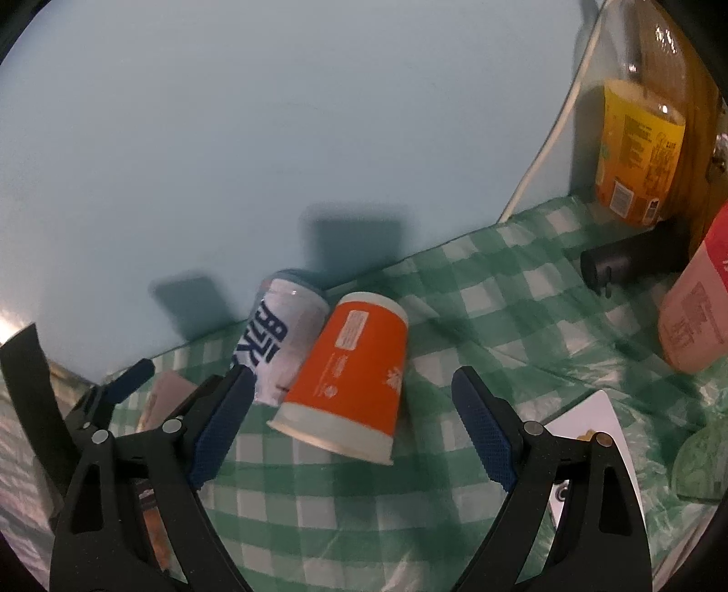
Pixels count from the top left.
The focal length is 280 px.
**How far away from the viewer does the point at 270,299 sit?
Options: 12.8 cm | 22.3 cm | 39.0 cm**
22.3 cm

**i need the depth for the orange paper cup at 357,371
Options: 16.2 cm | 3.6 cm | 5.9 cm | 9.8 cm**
16.2 cm

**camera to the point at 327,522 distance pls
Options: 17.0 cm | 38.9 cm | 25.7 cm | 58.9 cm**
17.0 cm

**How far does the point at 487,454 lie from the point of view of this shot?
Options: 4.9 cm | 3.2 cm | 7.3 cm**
7.3 cm

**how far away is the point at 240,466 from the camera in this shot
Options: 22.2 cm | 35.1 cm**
22.2 cm

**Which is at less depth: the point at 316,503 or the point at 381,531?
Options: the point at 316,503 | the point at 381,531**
the point at 381,531

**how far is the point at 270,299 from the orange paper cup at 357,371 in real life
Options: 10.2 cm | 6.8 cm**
10.2 cm

